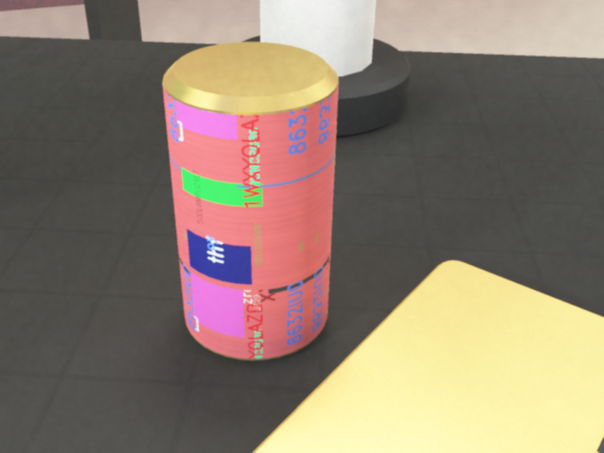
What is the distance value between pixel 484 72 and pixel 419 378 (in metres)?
0.392

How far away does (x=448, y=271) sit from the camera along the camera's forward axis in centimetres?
34.4

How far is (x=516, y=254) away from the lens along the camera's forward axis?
0.378m

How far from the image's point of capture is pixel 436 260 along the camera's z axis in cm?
37.2

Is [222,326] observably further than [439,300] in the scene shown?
No

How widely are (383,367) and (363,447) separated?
4.2 centimetres

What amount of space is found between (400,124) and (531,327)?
0.239 metres

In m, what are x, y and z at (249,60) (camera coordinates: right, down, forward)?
(-0.020, -0.063, 0.270)

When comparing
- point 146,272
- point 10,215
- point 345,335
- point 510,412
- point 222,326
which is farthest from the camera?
point 10,215

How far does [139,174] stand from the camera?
1.458 feet

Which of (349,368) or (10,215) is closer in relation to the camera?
(349,368)

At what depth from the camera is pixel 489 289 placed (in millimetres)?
332

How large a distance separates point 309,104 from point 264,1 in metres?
0.271

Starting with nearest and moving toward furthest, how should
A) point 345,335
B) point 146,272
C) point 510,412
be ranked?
point 510,412
point 345,335
point 146,272

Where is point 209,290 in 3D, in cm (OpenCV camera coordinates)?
(-3.8, 2.6, 28.6)

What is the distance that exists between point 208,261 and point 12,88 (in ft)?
1.187

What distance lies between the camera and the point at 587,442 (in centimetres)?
25.7

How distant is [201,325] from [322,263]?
58mm

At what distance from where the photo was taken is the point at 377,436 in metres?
0.258

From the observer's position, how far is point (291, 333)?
298 mm

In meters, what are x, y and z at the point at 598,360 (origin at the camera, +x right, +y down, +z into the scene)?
(0.123, 0.056, 0.293)

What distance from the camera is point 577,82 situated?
591mm

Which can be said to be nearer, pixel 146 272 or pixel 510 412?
pixel 510 412
